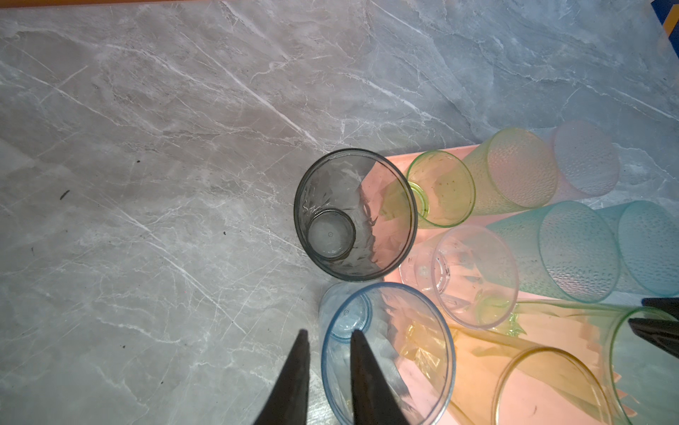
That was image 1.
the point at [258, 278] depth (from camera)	27 centimeters
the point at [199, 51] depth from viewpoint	31 centimeters
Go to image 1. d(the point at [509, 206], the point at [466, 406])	16 centimeters
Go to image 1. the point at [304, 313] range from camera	27 centimeters
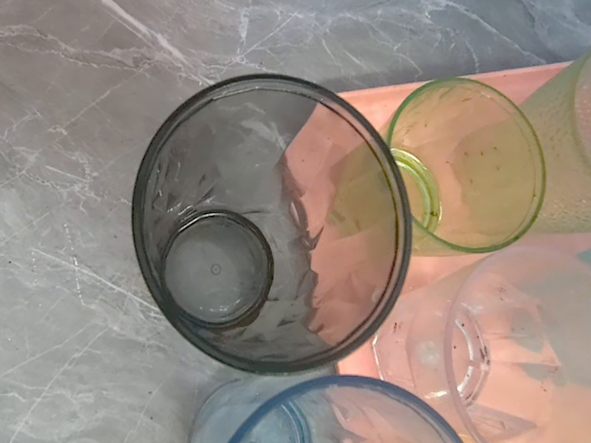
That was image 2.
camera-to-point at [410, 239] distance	17 centimeters
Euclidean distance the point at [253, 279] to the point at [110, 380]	9 centimeters
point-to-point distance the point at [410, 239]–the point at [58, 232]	19 centimeters
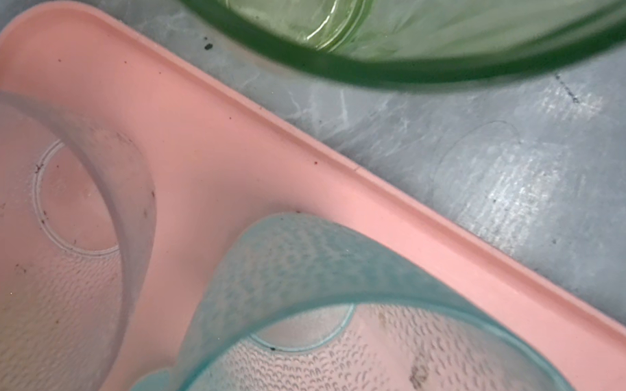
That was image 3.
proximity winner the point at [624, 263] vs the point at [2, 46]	the point at [2, 46]
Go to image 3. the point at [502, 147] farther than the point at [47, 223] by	3 centimeters
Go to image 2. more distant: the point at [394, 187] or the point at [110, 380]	the point at [110, 380]
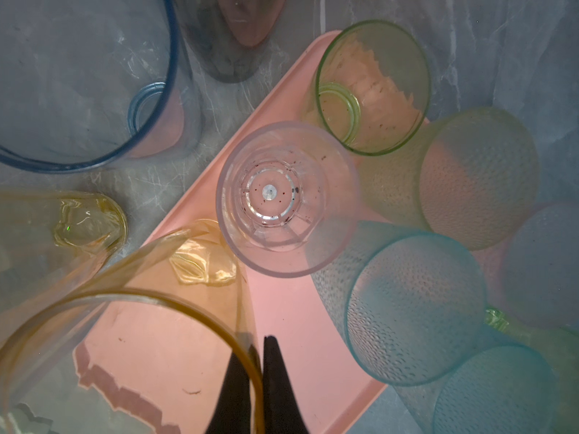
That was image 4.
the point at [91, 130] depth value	19 centimeters
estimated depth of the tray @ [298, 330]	25 centimeters
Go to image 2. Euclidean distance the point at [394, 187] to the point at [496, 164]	13 centimeters
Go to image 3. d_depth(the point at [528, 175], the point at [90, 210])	3 centimeters
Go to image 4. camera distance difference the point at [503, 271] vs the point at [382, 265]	4 centimeters
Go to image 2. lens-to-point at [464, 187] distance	31 centimeters
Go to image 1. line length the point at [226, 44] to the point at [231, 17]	4 centimeters
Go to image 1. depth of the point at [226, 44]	32 centimeters
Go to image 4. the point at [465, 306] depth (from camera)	14 centimeters
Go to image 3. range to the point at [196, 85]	18 centimeters
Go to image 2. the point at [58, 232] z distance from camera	27 centimeters
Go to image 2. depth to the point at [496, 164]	28 centimeters
